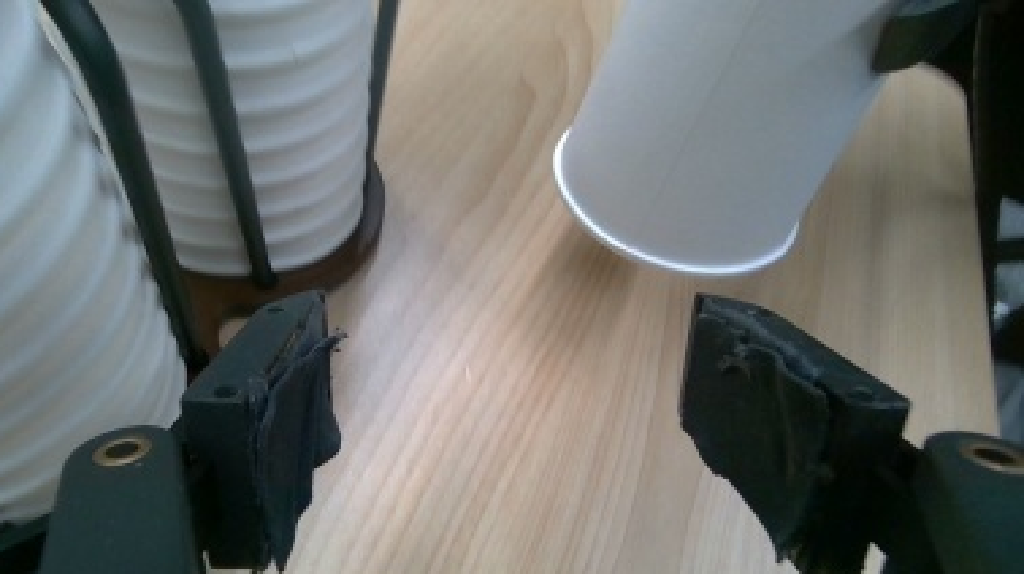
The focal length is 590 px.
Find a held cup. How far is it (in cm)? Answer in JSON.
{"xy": [716, 123], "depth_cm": 16.6}
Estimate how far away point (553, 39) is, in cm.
34.5
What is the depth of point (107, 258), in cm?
12.1
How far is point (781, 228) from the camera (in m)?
0.189
